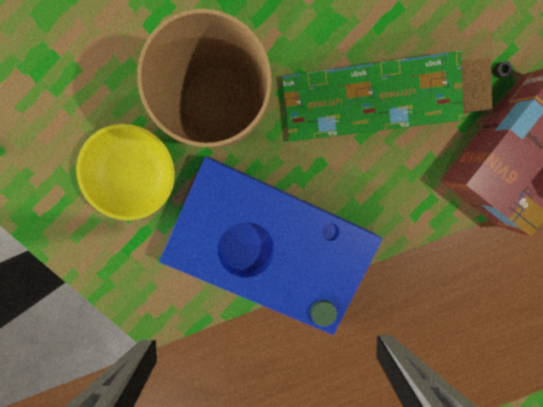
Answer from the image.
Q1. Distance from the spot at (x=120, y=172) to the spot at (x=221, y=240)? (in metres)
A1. 0.110

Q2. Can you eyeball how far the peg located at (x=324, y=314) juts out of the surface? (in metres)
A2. 0.006

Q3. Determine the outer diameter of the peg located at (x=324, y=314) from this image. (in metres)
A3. 0.023

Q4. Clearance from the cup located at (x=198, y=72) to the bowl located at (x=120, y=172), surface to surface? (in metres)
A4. 0.024

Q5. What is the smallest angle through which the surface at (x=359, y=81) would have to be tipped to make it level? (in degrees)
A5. 8

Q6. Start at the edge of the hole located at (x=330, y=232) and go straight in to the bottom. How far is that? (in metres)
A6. 0.005

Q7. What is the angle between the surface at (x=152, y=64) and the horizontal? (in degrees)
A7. 90

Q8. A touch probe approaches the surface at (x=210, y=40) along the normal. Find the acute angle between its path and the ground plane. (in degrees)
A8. 2

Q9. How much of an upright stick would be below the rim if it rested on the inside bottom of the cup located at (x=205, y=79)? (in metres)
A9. 0.113

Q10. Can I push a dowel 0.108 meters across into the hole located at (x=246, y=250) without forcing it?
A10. no

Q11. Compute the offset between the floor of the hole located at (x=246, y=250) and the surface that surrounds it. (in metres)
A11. 0.019

